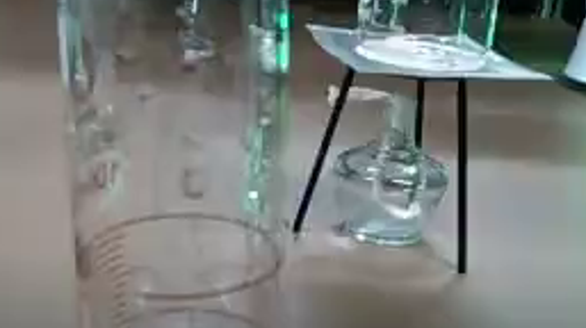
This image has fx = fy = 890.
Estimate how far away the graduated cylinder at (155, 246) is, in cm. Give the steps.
Physical size ≈ 2.9 cm
Edge pixels: (74, 251), (286, 239)
Size in the image = sqrt((286 - 74)^2 + (251 - 239)^2) = 212 px
Depth = focal length * physical size / size in the image = 890 * 2.9 / 212 = 12.2 cm
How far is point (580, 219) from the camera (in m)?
0.67
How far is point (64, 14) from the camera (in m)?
0.12
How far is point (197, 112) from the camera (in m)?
0.11
